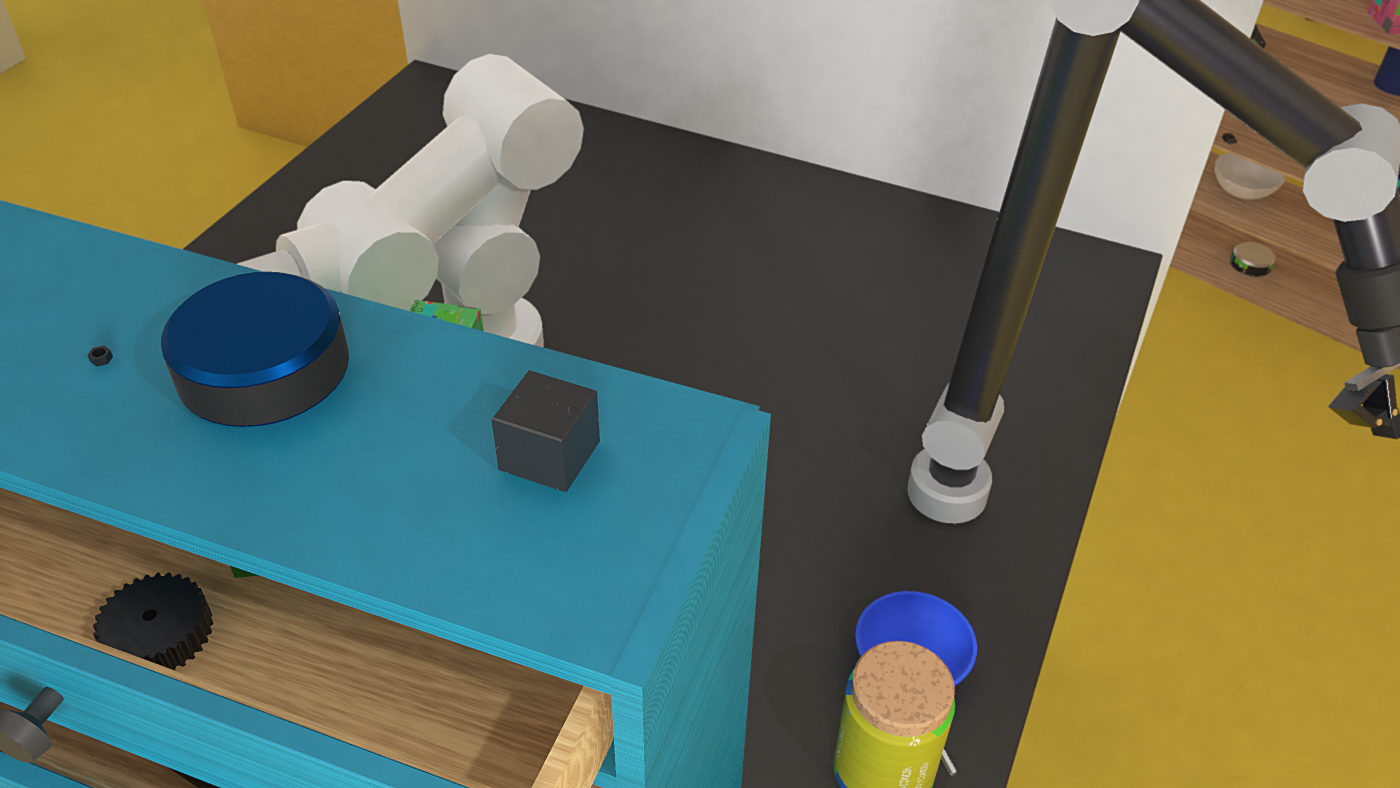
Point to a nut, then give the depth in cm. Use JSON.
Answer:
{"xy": [100, 356], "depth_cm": 63.8}

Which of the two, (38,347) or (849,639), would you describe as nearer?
(38,347)

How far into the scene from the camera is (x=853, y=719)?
2.862 ft

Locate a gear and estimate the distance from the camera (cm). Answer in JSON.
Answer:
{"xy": [156, 620], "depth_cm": 60.6}

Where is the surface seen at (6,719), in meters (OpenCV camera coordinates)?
(-0.296, 0.139, 0.534)

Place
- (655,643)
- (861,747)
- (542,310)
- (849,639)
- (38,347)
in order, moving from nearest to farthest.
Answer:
(655,643)
(38,347)
(861,747)
(849,639)
(542,310)

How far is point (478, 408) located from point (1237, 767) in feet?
5.241

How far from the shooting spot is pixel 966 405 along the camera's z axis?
104.6 centimetres

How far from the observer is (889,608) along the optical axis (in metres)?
1.044

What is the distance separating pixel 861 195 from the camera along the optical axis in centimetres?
149.4

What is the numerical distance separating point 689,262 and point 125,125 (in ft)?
7.090

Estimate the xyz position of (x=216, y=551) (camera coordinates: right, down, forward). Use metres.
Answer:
(-0.218, 0.071, 0.564)

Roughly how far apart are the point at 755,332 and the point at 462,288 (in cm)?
32.4

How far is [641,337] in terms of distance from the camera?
4.283 ft

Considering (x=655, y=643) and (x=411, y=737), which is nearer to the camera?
(x=655, y=643)

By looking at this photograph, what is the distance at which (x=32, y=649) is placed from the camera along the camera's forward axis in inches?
21.13

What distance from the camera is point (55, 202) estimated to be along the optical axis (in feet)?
9.092

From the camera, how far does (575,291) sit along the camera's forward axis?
1.357 metres

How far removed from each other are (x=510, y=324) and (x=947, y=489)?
45.5cm
